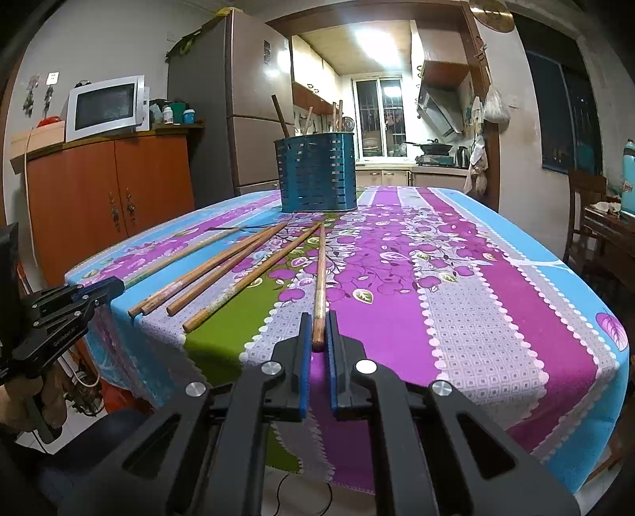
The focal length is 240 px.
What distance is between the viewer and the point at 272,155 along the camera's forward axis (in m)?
1.23

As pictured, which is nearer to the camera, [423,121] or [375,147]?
[423,121]

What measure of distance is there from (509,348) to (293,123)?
1.60 meters

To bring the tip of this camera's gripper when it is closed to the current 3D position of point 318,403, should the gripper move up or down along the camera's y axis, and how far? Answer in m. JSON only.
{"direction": "down", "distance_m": 0.028}

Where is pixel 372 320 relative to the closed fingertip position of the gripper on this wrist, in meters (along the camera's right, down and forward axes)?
(0.030, -0.003, 0.007)

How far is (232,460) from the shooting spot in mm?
40

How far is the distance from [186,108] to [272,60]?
0.58 meters

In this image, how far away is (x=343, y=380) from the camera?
75 millimetres

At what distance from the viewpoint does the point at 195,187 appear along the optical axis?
3.828ft

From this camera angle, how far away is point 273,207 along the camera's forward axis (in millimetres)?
522

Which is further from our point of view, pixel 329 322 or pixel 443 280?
pixel 443 280

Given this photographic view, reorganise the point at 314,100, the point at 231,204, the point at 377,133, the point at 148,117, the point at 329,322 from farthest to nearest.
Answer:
the point at 377,133 → the point at 314,100 → the point at 148,117 → the point at 231,204 → the point at 329,322

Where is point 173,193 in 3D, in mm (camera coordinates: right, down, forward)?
(-683, -321, 961)

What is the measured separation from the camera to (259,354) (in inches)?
4.55

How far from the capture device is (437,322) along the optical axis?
4.99 inches

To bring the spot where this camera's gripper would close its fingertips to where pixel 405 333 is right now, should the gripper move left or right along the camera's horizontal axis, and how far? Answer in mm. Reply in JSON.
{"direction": "right", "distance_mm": 46}

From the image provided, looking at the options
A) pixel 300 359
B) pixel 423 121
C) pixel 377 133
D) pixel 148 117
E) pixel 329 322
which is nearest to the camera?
pixel 300 359

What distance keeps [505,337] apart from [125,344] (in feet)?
0.97

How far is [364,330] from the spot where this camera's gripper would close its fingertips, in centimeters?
2.4

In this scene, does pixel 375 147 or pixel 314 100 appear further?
pixel 375 147

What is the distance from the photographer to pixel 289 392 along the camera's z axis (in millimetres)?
70

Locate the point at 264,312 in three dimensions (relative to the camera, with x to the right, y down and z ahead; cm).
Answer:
(-3.5, 3.2, 15.3)

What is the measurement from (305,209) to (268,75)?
1.17 metres

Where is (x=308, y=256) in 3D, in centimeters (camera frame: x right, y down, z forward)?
(-1.1, -0.6, 23.9)

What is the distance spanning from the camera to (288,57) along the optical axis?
3.835ft

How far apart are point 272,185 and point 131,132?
0.80 metres

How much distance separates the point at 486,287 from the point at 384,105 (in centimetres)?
392.2
